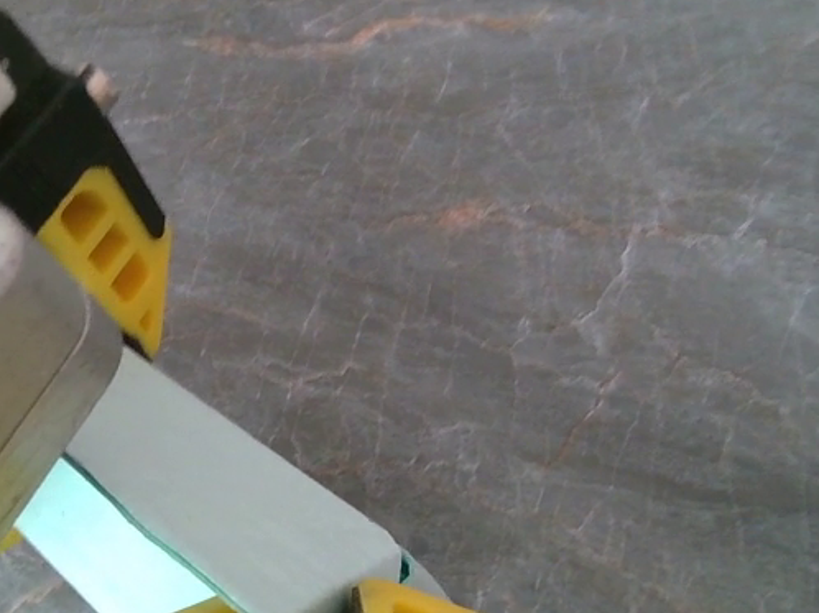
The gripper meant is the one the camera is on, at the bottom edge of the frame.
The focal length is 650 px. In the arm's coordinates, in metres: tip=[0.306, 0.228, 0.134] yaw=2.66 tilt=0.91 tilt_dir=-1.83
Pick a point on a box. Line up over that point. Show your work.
Box: at (226, 497)
Where the gripper would land: (325, 609)
Gap right in the picture ≈ -0.013 m
Gap up in the picture ≈ 0.016 m
Picture right, in the arm's axes = (cos(yaw), sin(yaw)) = (cos(2.66), sin(2.66)) = (-0.886, 0.463)
Picture up, in the arm's axes = (-sin(yaw), cos(yaw)) = (-0.463, -0.886)
Move = gap right × picture right + gap up × picture up = -0.013 × (-0.886, 0.463) + 0.016 × (-0.463, -0.886) = (0.004, -0.020) m
Goal = tip + move = (0.306, 0.228) + (0.004, -0.020) = (0.310, 0.208) m
Distance to move = √(0.004² + (-0.020)²) = 0.02040 m
Lined up before the move (within 0.02 m)? 0.02040 ≥ 0.02, so no
